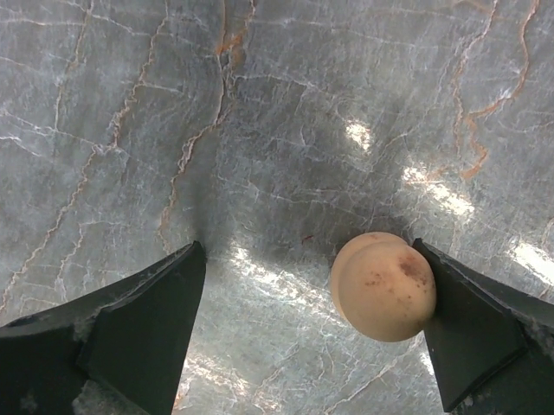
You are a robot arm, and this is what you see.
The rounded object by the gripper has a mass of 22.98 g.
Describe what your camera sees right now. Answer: Two dark gripper fingers reach in from the lower corners over a grey, stone-like surface with pale and rusty veins. A small rounded object with darker blotches sits beside the right finger. Light reflects off the surface in several bright patches.
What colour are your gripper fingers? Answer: Black or very dark grey.
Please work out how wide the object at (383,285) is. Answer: about 1.6 inches
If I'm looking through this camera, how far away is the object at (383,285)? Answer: about 4.6 inches
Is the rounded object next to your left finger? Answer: No, it's next to the right finger.
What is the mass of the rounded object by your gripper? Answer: The rounded object has a mass of 22.98 g.
